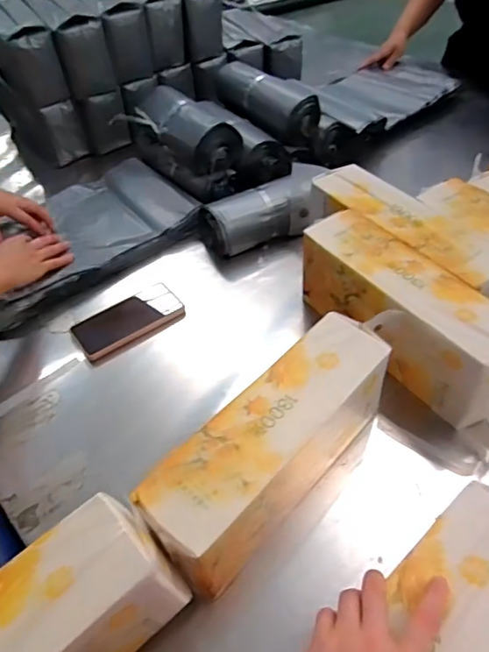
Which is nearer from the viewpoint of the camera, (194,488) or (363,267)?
(194,488)

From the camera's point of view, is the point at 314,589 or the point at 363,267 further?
the point at 363,267

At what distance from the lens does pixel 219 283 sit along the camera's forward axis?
0.854 meters

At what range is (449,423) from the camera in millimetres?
655

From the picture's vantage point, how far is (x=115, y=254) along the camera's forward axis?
2.932 feet

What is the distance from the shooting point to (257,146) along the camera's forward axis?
3.077 feet

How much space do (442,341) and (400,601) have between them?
284 mm

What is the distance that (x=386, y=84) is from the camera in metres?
1.230

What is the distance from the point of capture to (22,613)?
39.0cm

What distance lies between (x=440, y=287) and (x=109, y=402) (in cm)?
44.6

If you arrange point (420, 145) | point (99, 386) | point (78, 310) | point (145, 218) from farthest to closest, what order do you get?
1. point (420, 145)
2. point (145, 218)
3. point (78, 310)
4. point (99, 386)

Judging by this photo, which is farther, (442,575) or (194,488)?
(194,488)

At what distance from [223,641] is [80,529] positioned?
8.09 inches

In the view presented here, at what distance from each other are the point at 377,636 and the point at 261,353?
0.421 metres

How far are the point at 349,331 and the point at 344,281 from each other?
0.125 metres

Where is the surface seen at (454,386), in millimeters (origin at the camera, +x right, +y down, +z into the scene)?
(247, 72, 610)

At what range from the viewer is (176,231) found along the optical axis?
0.910 metres

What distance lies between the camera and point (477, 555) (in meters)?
0.418

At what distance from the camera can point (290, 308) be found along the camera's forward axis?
2.657 ft

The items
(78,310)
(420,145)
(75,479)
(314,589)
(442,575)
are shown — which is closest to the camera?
(442,575)

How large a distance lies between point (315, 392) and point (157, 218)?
529 mm

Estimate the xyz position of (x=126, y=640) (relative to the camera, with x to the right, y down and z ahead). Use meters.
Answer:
(-0.097, 0.259, 0.428)

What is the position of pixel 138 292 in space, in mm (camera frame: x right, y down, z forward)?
(-170, -54, 837)
